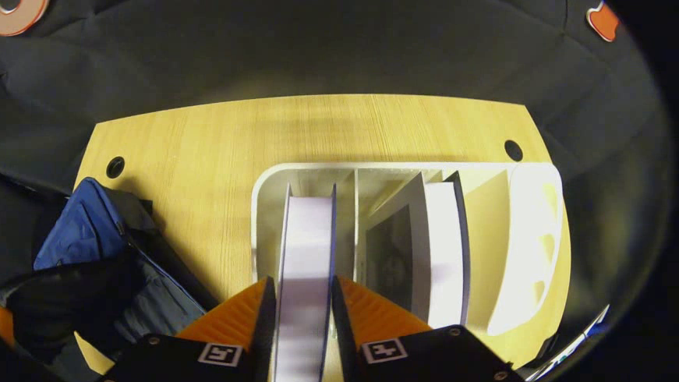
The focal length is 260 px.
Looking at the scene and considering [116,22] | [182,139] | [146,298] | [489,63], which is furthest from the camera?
[182,139]

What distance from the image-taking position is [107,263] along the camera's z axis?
227 mm

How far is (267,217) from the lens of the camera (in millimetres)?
228

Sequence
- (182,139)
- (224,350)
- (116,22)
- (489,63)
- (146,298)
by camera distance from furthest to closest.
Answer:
(182,139) → (489,63) → (146,298) → (116,22) → (224,350)

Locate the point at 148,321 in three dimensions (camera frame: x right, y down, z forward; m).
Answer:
(-0.282, 0.247, 0.255)

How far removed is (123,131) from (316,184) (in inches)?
19.34

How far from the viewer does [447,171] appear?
0.787ft

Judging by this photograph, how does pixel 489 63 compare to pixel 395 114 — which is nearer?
pixel 489 63

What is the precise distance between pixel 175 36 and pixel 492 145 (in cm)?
62.1

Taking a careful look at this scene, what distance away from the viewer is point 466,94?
0.46 meters

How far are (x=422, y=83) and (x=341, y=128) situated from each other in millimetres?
186

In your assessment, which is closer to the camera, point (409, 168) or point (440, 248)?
point (440, 248)

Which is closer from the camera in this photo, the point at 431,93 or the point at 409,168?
the point at 409,168

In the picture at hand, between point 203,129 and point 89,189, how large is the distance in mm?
250

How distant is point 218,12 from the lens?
0.20 m

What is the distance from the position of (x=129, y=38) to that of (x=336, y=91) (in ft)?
1.23

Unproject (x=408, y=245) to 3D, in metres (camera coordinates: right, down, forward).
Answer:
(0.052, 0.047, 0.179)

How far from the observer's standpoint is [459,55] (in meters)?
0.32

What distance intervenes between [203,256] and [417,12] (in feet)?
1.65

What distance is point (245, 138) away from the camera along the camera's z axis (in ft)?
1.35

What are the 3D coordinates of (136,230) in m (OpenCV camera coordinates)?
(-0.282, 0.072, 0.265)

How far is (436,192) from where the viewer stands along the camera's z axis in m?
0.16

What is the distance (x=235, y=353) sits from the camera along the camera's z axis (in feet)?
0.21
